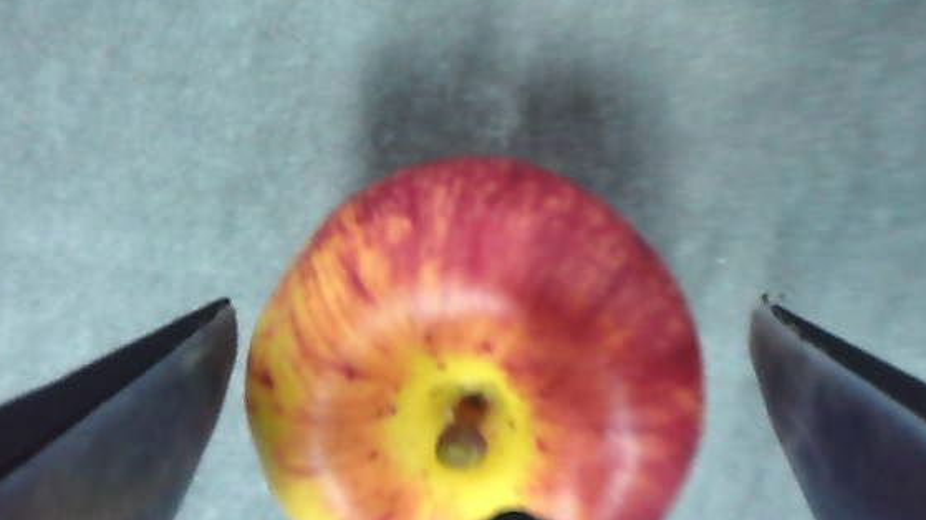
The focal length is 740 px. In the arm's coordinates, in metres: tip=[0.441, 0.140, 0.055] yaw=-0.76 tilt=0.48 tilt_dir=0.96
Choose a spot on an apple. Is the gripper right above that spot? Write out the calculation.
Apple: pixel (474, 346)
Going straight down, the gripper lands at: (502, 318)
Gap right in the picture ≈ -0.002 m
Gap up in the picture ≈ -0.002 m
Picture right, in the arm's axes = (cos(yaw), sin(yaw)) = (cos(-0.76), sin(-0.76)) = (0.725, -0.689)
Picture up, in the arm's axes = (-sin(yaw), cos(yaw)) = (0.689, 0.725)
Move = gap right * picture right + gap up * picture up = -0.002 * (0.725, -0.689) + (-0.002) * (0.689, 0.725) = (-0.003, 0.000) m
Target = tip + move = (0.441, 0.140) + (-0.003, 0.000) = (0.438, 0.140) m
Distance to move = sqrt((-0.003)^2 + 0.000^2) = 0.003 m
Lined up (within 0.02 m)? 0.003 < 0.02, so yes
